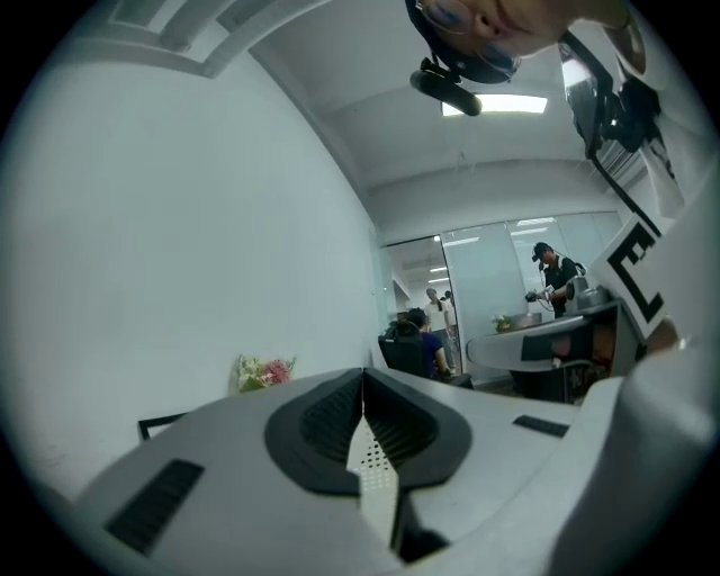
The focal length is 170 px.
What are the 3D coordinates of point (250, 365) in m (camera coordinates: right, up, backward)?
(-0.281, -0.202, -0.359)

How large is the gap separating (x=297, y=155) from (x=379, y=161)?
1873mm

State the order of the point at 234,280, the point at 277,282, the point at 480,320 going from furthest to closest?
the point at 480,320 → the point at 277,282 → the point at 234,280

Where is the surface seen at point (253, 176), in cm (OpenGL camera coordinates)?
(-39.0, 39.5, -48.8)

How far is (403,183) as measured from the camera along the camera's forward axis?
249.1 cm

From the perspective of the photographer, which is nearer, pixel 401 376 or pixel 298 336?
pixel 401 376

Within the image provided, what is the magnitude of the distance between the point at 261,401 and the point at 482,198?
310.7 centimetres

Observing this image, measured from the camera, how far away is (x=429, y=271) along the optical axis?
2.500m

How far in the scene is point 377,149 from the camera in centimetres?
193.9

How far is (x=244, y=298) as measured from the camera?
42.6 centimetres

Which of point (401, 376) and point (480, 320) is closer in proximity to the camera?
point (401, 376)

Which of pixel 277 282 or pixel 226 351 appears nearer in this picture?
pixel 226 351

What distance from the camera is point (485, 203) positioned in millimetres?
2092

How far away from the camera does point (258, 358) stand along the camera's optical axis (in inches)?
16.80

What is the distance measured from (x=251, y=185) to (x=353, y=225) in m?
1.106

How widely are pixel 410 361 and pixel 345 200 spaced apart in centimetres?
142.8

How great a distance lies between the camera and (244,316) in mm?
415

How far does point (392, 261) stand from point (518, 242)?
198.3 cm

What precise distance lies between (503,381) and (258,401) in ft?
9.651

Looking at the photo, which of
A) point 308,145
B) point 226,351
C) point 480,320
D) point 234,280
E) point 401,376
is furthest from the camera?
point 480,320

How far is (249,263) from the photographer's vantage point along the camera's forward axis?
17.98 inches

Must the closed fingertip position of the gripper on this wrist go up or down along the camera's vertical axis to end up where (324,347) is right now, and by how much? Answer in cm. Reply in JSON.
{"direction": "down", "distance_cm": 24.0}

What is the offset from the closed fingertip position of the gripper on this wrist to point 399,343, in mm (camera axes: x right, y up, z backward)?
(260, -359, -1030)

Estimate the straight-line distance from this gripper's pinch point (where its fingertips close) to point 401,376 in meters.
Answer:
0.022

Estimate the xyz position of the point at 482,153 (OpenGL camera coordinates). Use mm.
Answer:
(1814, 1993, -1845)

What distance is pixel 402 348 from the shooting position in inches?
44.89

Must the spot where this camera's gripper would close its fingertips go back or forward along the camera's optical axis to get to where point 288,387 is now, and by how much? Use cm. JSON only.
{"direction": "back", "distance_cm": 3.3}
